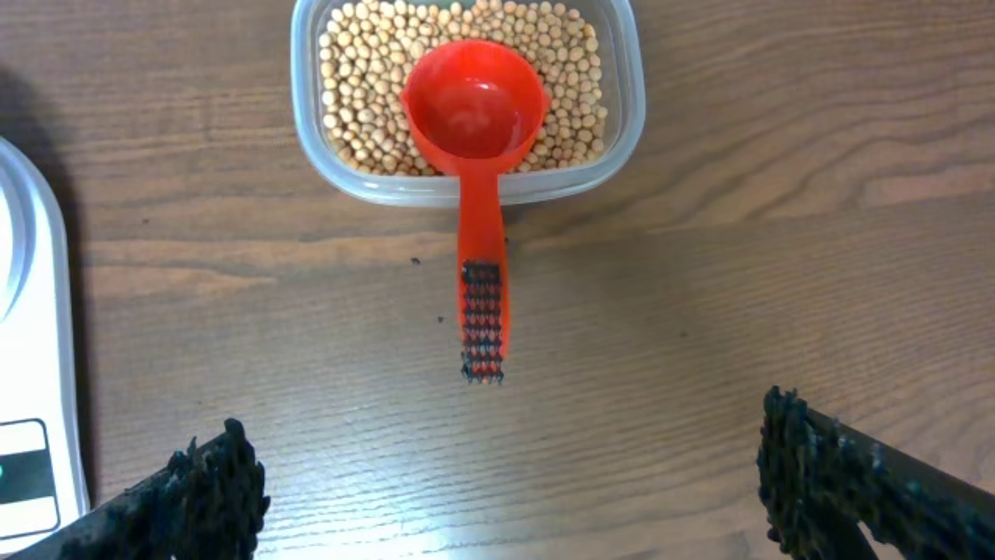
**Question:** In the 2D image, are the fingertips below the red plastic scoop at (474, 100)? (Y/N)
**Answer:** Y

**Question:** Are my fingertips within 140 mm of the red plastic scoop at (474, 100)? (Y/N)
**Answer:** N

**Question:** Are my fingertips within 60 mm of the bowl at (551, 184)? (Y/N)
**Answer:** N

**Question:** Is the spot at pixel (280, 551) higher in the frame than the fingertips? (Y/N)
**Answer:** N

